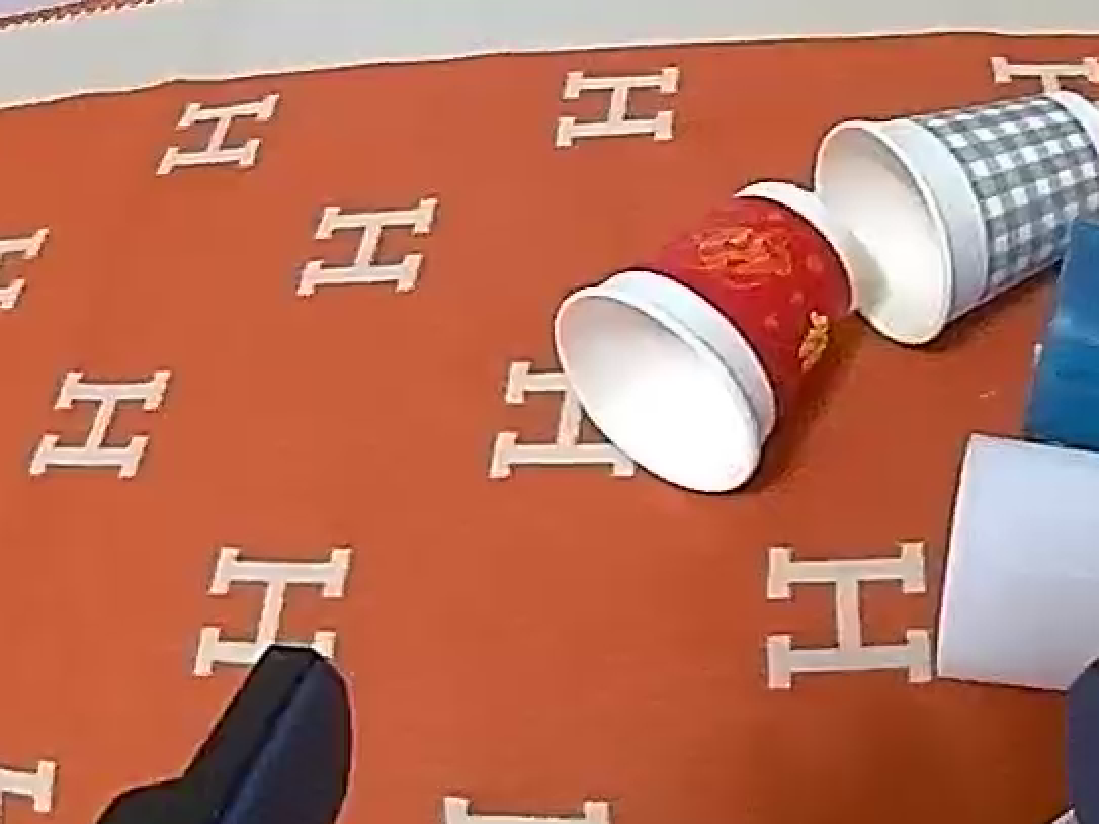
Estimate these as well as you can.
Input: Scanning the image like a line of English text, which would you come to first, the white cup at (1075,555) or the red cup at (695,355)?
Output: the red cup
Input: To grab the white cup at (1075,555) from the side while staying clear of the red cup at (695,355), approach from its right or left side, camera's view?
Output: right
